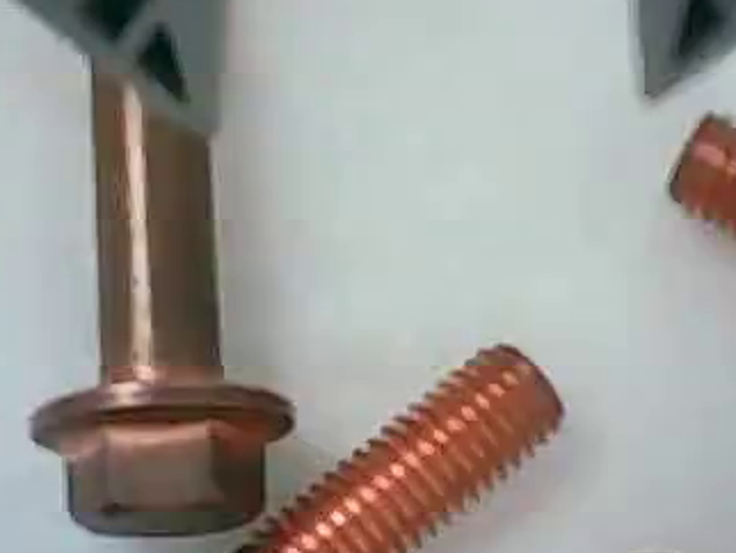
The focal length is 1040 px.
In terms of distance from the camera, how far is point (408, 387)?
0.687 feet

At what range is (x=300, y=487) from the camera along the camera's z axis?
0.685 feet

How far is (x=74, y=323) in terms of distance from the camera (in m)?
0.201

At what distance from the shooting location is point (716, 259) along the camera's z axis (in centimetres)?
20.6

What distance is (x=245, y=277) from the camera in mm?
201

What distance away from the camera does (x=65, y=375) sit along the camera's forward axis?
0.203m

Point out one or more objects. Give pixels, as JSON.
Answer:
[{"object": "short bolt", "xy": [158, 428]}]

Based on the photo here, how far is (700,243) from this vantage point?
0.205m
